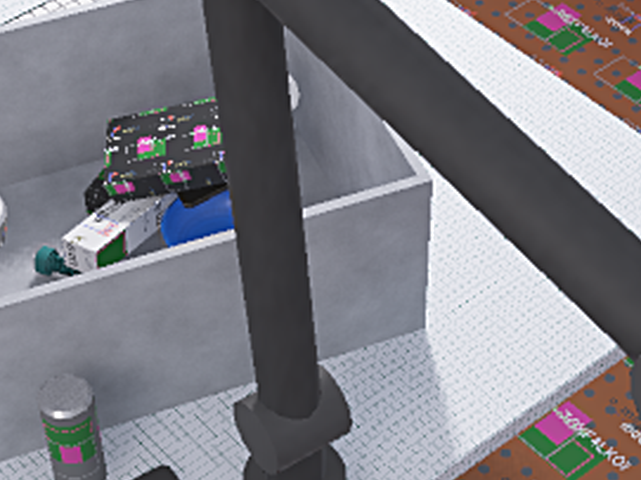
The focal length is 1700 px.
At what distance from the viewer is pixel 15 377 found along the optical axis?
1638 mm

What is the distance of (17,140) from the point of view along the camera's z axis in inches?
77.00

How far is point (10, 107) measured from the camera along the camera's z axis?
1.920 m

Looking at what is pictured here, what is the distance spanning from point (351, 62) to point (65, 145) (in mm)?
882

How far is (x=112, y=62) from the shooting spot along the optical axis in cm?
193.3

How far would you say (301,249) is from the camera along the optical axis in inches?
56.85

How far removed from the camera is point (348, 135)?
1.864 meters

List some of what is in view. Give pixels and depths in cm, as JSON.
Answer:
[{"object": "box", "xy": [164, 152], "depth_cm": 187.1}]

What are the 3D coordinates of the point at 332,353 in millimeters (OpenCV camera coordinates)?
(13, 120, 1803)

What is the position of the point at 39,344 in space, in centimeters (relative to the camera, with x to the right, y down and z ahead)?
(-26.9, 9.9, 162.0)

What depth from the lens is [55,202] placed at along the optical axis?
197.4cm

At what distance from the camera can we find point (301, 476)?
1.616 meters
